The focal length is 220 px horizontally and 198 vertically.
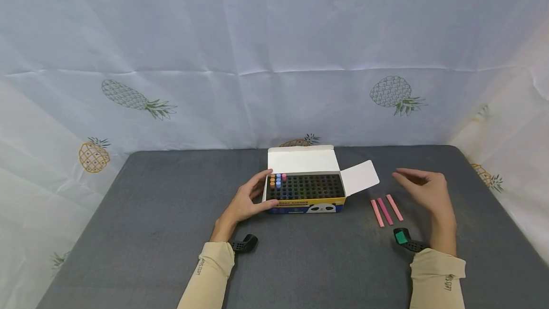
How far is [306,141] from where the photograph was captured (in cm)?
64.4

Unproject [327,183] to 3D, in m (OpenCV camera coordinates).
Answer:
(0.126, 0.076, 0.510)

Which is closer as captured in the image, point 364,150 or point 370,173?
point 370,173

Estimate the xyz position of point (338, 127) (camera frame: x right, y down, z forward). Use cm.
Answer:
(17.7, -8.3, 60.3)

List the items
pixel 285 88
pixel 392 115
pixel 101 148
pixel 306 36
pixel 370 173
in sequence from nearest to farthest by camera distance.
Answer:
pixel 306 36
pixel 370 173
pixel 285 88
pixel 392 115
pixel 101 148

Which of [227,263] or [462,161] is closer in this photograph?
[227,263]

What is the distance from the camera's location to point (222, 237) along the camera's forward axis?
1.464 ft

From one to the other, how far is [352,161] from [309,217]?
0.786ft

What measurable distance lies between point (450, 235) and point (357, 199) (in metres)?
0.200

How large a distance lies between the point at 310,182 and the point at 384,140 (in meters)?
0.300

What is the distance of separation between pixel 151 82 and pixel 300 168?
0.398m

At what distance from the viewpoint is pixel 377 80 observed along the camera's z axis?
488 millimetres

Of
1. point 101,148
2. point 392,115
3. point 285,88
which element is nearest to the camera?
point 285,88

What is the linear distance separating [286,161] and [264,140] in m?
0.136

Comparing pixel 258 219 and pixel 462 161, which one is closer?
pixel 258 219

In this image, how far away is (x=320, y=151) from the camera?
56.3 centimetres

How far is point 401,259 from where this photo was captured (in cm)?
43.7

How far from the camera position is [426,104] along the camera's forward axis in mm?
533

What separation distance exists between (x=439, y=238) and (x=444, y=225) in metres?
0.028

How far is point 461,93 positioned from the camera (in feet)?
1.642

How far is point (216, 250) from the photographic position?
0.417m

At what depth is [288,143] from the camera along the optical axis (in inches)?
25.97

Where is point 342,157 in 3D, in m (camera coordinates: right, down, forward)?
(0.207, 0.009, 0.660)
